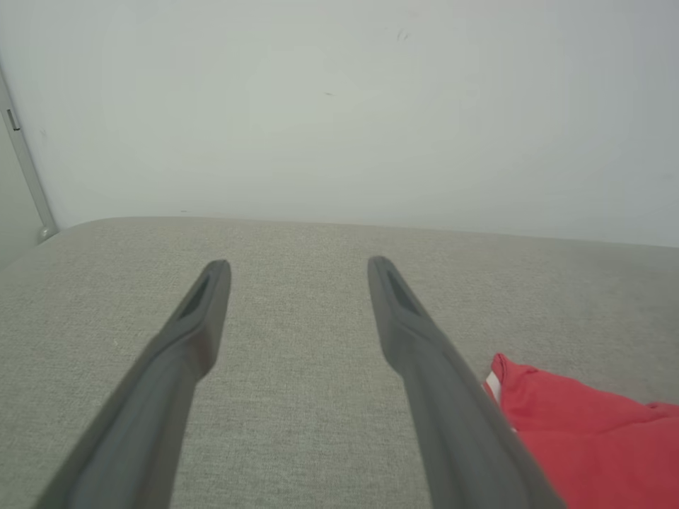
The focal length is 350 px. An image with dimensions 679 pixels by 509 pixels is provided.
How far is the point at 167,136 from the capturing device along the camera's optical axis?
599 mm

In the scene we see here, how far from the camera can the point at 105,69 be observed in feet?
1.763

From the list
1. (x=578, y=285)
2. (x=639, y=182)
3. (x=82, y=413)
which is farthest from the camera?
(x=639, y=182)

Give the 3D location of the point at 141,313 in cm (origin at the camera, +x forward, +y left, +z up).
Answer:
(30.6, 18.1, -5.4)

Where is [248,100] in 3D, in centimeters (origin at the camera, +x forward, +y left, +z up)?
(57.3, 15.5, 26.5)

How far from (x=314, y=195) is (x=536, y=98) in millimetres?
414

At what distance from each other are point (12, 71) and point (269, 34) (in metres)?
0.457

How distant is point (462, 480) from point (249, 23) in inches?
24.69

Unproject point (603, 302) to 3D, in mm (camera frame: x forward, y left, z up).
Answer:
(377, -277, -51)

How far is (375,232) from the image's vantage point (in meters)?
0.490

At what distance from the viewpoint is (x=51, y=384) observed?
0.781ft

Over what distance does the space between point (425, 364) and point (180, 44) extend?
2.102 ft

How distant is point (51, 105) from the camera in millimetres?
565

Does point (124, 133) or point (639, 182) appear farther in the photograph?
point (639, 182)

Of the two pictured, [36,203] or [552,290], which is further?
[36,203]

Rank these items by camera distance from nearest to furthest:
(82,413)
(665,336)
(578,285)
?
(82,413)
(665,336)
(578,285)

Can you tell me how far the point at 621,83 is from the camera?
0.582m

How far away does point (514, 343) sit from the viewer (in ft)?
1.029

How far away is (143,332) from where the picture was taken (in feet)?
0.940

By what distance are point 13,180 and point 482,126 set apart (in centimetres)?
85.5

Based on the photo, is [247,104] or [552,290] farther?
[247,104]

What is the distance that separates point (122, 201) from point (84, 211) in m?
0.091

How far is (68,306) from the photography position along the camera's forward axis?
309mm
